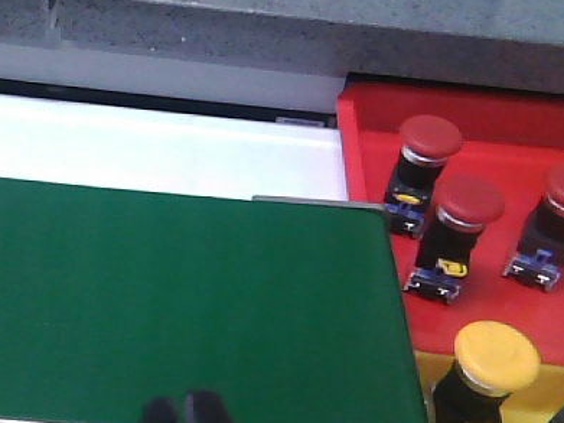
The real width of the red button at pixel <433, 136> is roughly 37mm.
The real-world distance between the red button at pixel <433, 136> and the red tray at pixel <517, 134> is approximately 158mm.
